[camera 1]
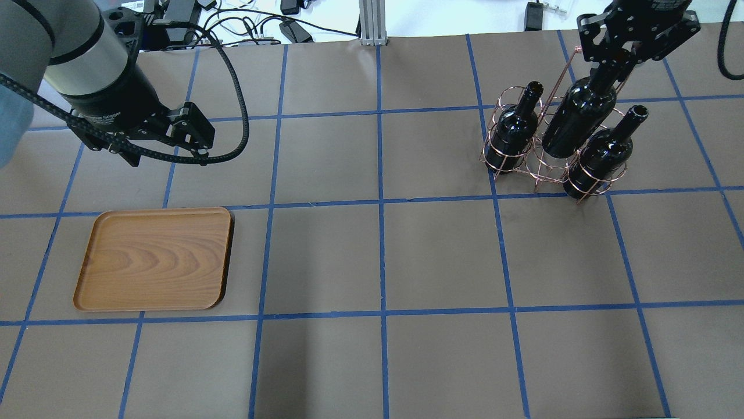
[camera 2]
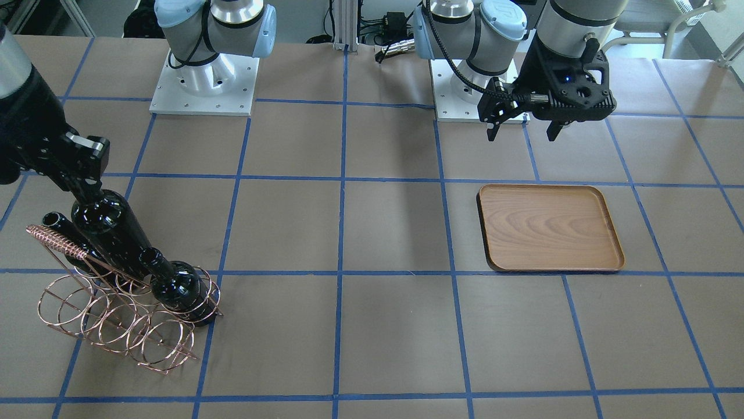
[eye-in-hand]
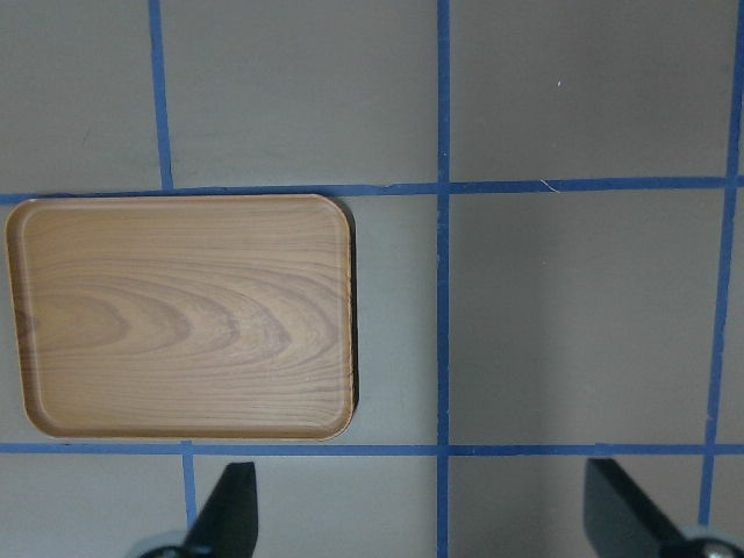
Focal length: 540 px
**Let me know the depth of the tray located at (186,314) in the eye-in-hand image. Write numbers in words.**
Forty-nine centimetres.

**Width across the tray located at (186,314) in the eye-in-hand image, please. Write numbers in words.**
Thirty-one centimetres.

